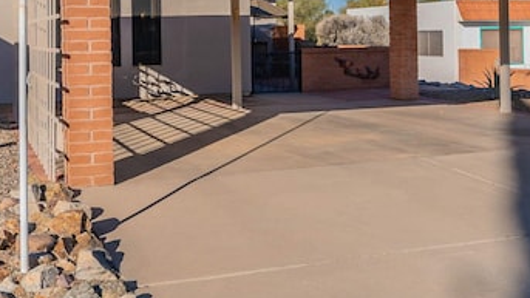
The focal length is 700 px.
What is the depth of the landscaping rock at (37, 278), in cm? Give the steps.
Opposite edges: (22, 287), (58, 270)
Physical size: about 25.4 cm
Size in pixels = sqrt((58 - 22)^2 + (287 - 270)^2) = 40 px
Depth = focal length * physical size / size in pixels = 700 * 25.4 / 40 = 444.5 cm
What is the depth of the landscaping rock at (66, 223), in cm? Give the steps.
Opposite edges: (50, 223), (86, 223)
Physical size: about 28.6 cm
Size in pixels = 86 - 50 = 36 px
Depth = focal length * physical size / size in pixels = 700 * 28.6 / 36 = 556.1 cm
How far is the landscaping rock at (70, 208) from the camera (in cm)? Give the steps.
Opposite edges: (51, 209), (90, 211)
Physical size: about 33.6 cm
Size in pixels = sqrt((90 - 51)^2 + (211 - 209)^2) = 39 px
Depth = focal length * physical size / size in pixels = 700 * 33.6 / 39 = 603.1 cm
